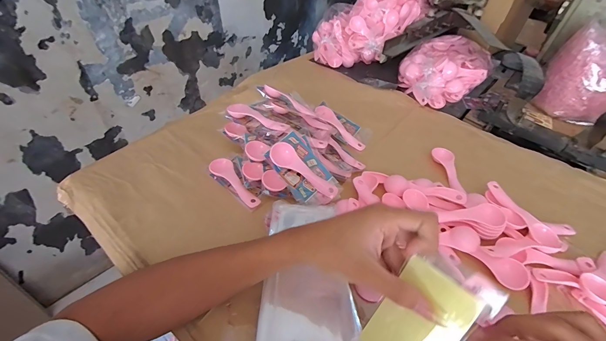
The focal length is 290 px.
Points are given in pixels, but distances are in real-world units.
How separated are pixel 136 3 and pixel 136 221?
2.416ft

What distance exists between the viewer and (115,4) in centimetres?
77.6

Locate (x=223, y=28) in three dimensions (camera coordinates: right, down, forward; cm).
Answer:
(-29.1, -51.9, 104.8)

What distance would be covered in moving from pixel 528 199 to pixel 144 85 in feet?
3.50

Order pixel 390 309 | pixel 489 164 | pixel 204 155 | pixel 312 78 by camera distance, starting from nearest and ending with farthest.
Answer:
pixel 390 309 → pixel 204 155 → pixel 489 164 → pixel 312 78

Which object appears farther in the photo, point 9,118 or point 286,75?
point 9,118

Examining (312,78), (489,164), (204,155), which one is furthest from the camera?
(312,78)

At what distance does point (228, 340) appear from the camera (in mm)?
287

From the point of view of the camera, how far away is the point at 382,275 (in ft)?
0.77

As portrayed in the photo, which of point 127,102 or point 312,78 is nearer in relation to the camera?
point 312,78

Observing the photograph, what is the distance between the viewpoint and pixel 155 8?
0.85 m

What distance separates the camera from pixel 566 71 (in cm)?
58.2

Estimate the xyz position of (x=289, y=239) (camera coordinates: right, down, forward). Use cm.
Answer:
(-1.3, 6.5, 27.3)

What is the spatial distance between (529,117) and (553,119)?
57 millimetres

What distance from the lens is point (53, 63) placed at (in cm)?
74.7

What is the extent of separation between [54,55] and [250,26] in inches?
25.49

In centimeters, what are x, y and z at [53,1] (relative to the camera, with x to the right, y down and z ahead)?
(-60.0, -40.8, 68.9)

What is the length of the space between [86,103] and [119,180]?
60.1cm

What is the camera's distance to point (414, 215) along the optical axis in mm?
234

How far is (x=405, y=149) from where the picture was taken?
1.693 ft

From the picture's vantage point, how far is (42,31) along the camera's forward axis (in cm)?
69.7

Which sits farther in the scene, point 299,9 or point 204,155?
point 299,9

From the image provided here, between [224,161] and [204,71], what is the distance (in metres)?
0.77
